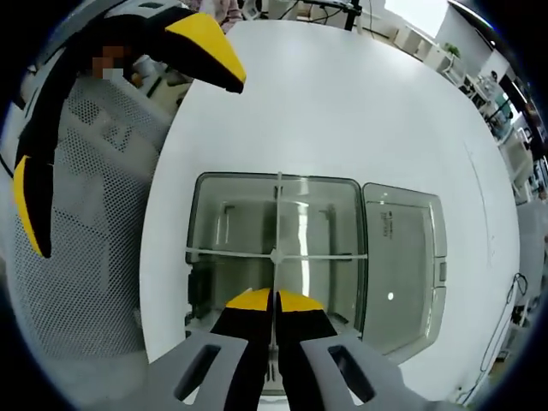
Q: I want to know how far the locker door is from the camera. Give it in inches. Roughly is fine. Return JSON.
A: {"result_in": null}
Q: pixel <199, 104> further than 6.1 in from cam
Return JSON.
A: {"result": true}
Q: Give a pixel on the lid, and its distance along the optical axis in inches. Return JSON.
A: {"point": [403, 249], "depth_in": 5}
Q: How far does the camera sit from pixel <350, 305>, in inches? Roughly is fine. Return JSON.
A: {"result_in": 5}
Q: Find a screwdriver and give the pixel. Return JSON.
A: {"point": null}
